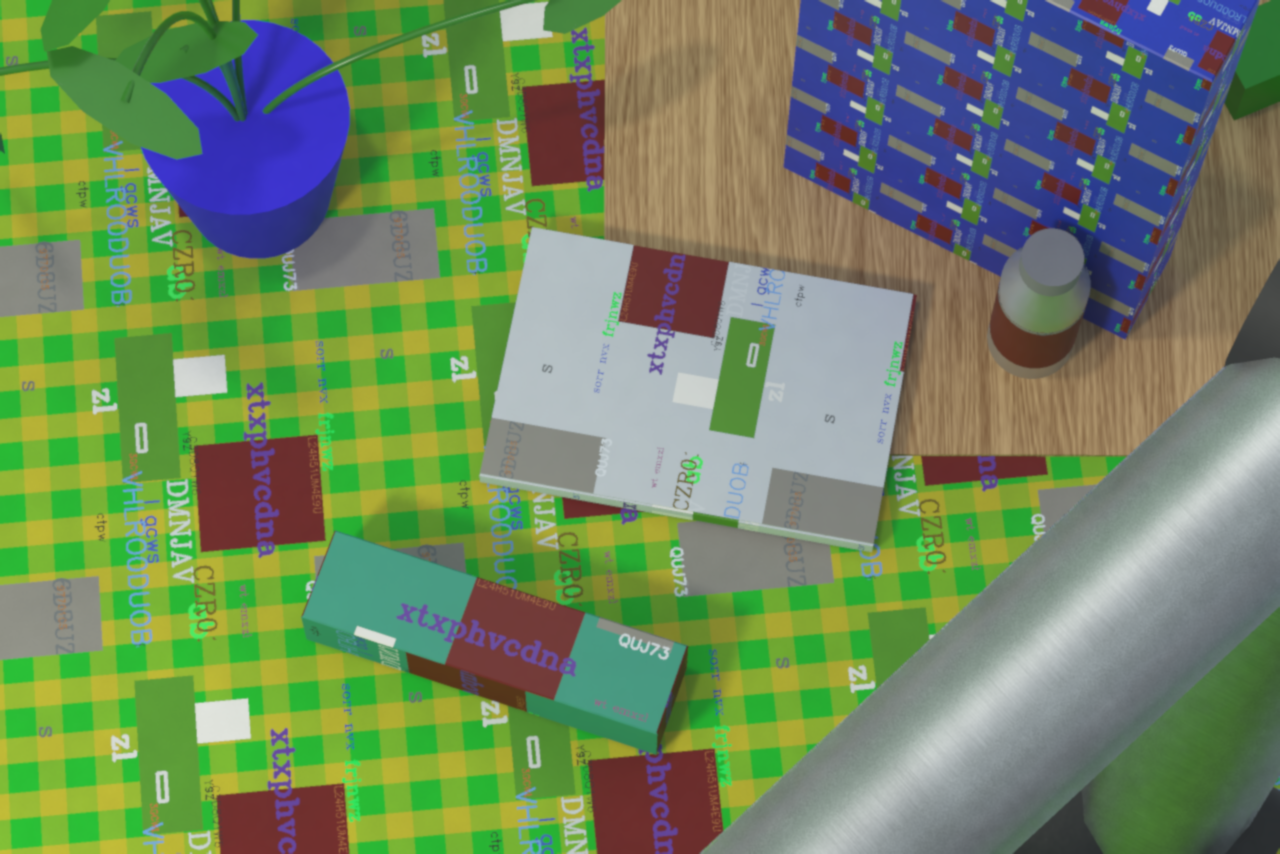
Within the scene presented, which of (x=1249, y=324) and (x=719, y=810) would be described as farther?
(x=719, y=810)

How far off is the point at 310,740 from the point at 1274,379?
0.667 m

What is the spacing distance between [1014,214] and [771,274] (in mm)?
136

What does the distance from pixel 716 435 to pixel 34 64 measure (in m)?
0.388

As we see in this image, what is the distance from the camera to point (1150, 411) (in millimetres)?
1989

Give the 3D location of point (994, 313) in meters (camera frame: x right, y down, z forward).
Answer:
(0.176, -0.056, 1.964)

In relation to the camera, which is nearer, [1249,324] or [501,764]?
[1249,324]

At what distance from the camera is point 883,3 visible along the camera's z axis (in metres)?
1.809

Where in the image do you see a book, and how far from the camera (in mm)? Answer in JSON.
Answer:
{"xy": [699, 389], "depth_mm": 1981}

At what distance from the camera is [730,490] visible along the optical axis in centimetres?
196.2

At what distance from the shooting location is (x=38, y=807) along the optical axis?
1.918 meters

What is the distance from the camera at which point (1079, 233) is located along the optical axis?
1918 mm

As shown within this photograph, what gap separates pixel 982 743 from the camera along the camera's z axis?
55.56 inches

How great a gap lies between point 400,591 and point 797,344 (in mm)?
241

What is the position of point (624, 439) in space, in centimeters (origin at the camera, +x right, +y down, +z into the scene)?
(-0.8, 0.6, 197.1)

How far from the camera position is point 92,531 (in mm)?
1966

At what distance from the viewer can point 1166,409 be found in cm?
199.0

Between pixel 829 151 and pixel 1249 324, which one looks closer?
pixel 1249 324

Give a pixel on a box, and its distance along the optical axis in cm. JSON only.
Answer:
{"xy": [495, 642], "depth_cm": 190.8}
